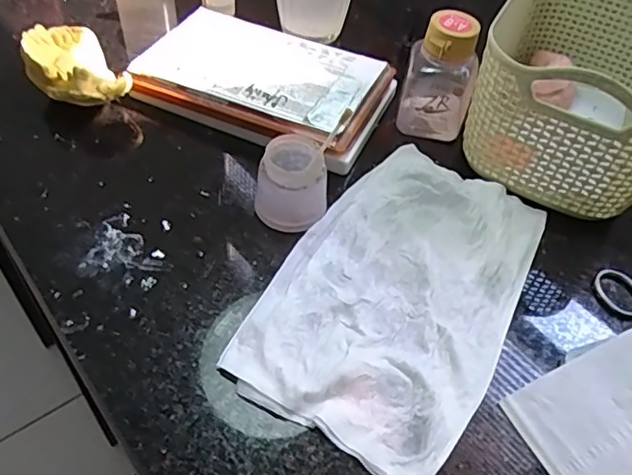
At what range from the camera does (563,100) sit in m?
0.374

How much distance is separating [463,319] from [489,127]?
110 millimetres

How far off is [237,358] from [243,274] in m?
0.047

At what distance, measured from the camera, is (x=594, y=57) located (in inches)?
15.56

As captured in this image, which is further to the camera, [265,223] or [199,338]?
[265,223]

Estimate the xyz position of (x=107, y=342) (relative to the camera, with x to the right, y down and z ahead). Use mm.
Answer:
(-95, 48, 254)

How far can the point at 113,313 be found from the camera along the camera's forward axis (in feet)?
0.862

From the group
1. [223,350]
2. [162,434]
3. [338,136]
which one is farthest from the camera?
[338,136]

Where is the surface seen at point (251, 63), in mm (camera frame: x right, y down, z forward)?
(-41, -112, 359)

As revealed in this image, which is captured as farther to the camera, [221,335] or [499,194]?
[499,194]

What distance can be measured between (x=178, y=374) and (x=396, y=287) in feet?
0.374

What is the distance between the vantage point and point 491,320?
27.6 cm

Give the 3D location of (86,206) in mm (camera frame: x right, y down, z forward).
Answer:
(-126, -17, 305)

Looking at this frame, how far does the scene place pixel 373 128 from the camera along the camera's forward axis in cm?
36.4

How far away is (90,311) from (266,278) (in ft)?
0.276

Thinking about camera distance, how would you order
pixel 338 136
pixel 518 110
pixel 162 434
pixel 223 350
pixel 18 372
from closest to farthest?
pixel 162 434 < pixel 223 350 < pixel 518 110 < pixel 338 136 < pixel 18 372

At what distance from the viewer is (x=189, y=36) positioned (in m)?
0.379

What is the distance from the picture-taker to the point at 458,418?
241 millimetres

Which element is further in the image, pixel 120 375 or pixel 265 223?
pixel 265 223

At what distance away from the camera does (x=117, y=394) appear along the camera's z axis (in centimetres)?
23.8

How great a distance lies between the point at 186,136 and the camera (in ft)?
1.132

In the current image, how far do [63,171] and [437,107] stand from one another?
0.225 meters
